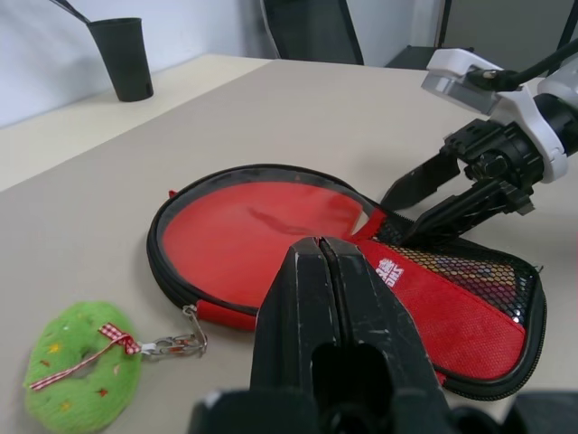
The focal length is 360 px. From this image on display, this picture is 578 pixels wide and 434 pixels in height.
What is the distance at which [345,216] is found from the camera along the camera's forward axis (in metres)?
0.29

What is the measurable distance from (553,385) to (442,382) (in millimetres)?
71

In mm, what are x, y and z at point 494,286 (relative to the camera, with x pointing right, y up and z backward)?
(122, -40, -210)

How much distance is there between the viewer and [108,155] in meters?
0.45

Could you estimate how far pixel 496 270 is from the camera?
0.22 metres

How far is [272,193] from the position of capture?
32.7 centimetres

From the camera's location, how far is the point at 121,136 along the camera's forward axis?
1.637 ft

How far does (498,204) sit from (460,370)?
0.361 feet

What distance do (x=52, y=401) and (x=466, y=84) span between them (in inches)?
11.27

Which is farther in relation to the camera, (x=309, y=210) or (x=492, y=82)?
(x=309, y=210)

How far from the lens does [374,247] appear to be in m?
0.23

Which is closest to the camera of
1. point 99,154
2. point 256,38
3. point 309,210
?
point 309,210

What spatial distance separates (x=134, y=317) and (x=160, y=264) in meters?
0.04

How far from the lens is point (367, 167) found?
38.2 cm

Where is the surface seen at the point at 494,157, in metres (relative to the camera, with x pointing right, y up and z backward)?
(0.130, 0.040, -0.224)

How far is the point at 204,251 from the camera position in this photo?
269mm

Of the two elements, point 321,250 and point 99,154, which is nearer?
point 321,250

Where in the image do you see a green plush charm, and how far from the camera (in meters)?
(81, 375), 0.191 meters
